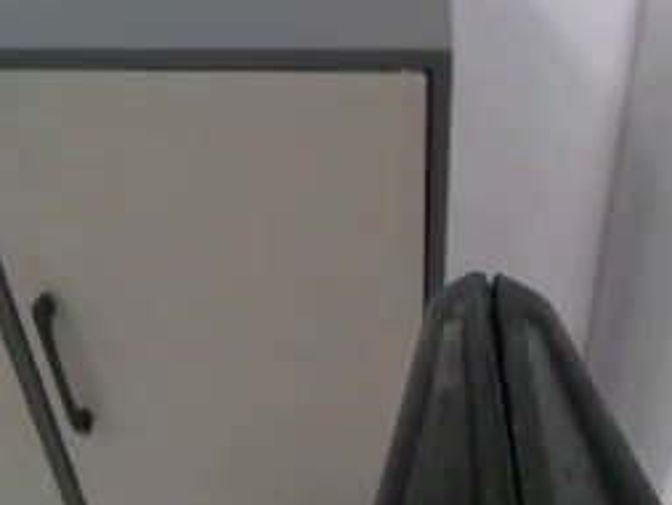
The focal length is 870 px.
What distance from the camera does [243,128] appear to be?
504mm

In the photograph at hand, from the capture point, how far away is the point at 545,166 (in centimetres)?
85.2

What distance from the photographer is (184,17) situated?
526 mm

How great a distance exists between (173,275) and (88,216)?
0.200ft

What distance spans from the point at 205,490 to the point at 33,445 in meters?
0.131

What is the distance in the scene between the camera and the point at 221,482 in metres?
0.677

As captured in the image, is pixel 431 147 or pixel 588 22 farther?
pixel 588 22

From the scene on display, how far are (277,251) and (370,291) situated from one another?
0.209ft

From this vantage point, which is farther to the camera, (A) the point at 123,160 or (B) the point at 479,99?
(B) the point at 479,99

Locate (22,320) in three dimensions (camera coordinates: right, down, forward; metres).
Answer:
(-0.205, 0.046, 0.597)

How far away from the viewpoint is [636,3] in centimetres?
76.0

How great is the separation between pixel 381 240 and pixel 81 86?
187 mm

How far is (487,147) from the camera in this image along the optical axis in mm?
845

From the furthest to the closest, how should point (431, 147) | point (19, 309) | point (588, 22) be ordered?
point (588, 22), point (19, 309), point (431, 147)

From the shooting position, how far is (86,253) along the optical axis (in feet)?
1.848

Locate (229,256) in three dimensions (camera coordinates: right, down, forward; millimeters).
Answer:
(-65, 3, 553)

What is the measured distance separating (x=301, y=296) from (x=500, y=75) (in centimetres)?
35.1

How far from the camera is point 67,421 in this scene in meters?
0.650

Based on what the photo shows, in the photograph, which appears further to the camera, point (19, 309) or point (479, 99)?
point (479, 99)

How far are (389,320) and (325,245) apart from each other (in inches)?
2.73

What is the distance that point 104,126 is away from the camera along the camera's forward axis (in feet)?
1.681

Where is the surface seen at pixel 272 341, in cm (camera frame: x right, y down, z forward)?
(-4.2, 6.0, 59.1)

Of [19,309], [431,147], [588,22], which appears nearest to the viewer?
[431,147]
